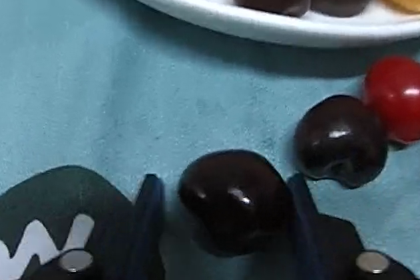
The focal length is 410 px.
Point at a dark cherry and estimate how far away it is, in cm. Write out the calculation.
Position in the image: (236, 211)
Edges: (195, 221), (281, 177)
Span in pixels = sqrt((281 - 195)^2 + (221 - 177)^2) = 97 px
Physical span: about 2.7 cm
Distance from the camera = focal length * physical span / span in pixels = 410 * 2.7 / 97 = 11.4 cm
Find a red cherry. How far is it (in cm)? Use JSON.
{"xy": [403, 98], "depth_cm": 13.3}
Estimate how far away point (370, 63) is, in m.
0.17
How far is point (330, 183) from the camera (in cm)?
13.4
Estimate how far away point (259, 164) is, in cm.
11.4
